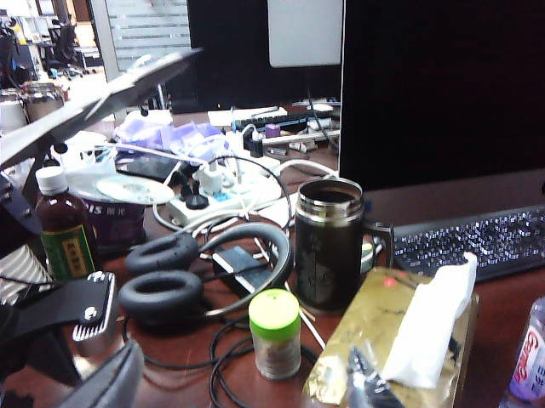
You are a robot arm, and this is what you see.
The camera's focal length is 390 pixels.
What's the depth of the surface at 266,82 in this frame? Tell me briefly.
Estimated at 94.9 cm.
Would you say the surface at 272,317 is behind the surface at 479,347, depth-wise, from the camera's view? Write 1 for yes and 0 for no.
0
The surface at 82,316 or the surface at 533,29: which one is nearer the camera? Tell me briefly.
The surface at 82,316, it seems.
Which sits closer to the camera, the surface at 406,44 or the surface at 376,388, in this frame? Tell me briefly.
Looks like the surface at 376,388.
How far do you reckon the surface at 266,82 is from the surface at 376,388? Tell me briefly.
It's about 93.2 cm.
